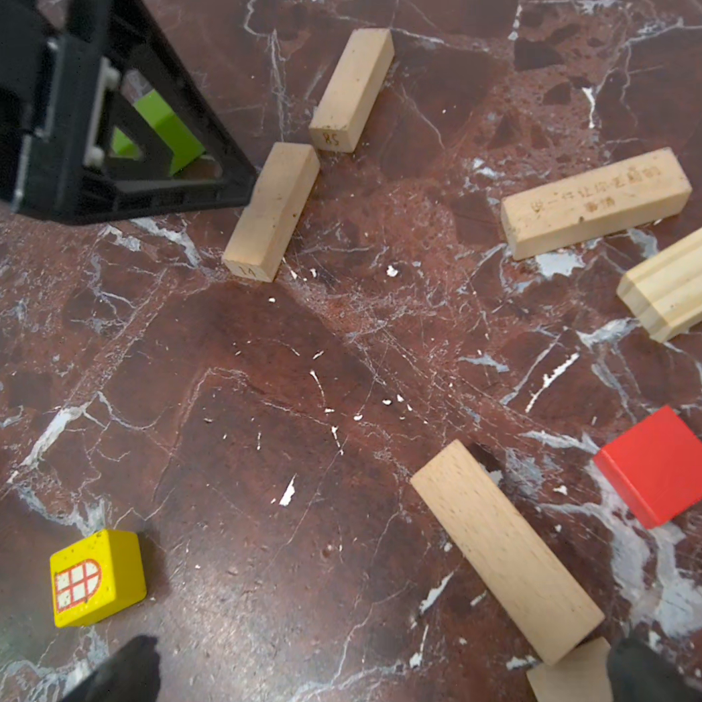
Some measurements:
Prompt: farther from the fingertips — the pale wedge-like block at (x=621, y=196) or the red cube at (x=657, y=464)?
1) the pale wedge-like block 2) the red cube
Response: 1

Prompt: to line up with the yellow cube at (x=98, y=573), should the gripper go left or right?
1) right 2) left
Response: 2

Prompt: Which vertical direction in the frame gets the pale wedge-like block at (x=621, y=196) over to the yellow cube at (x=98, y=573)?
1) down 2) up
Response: 1

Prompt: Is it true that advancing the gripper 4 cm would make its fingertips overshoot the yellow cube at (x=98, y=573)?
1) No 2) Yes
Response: 1

